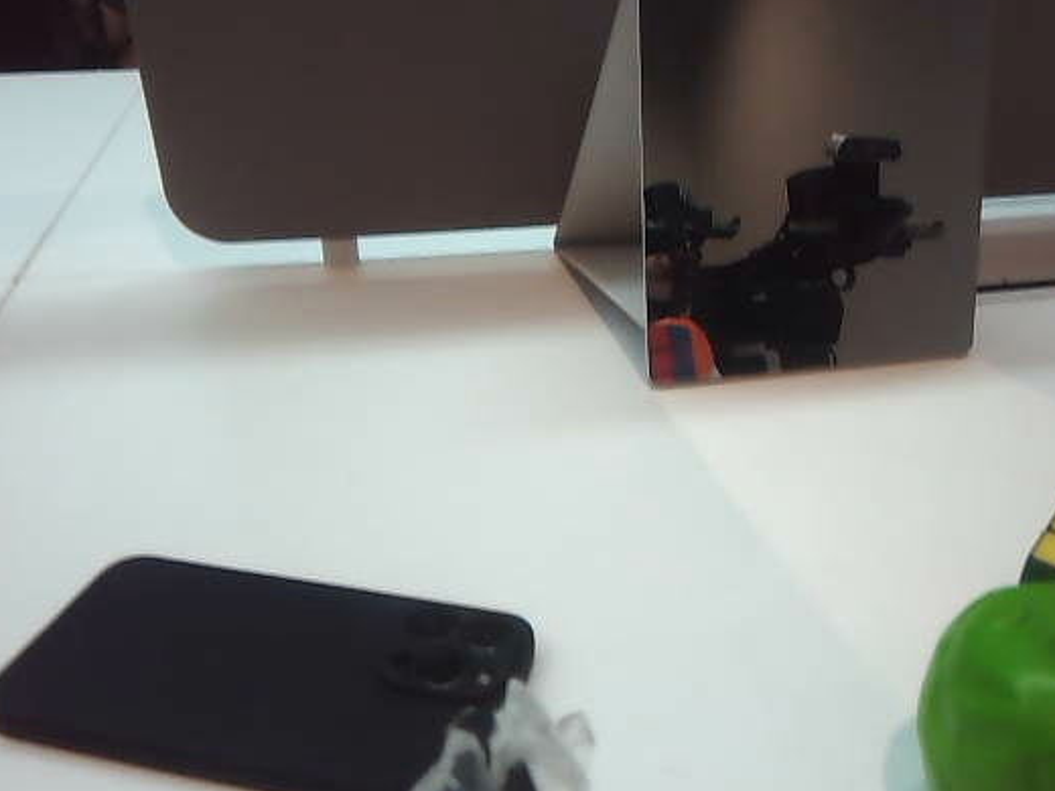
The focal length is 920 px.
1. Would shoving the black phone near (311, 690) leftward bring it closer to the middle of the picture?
No
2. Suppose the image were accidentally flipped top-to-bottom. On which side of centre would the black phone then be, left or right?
Left
